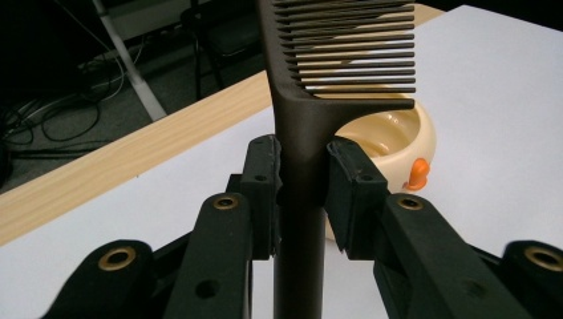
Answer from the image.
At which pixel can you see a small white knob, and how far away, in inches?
not in view
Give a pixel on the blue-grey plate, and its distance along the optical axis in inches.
blue-grey plate not visible
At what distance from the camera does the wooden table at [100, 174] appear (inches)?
13.2
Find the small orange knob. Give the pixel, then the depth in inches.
[417, 174], 6.7 in
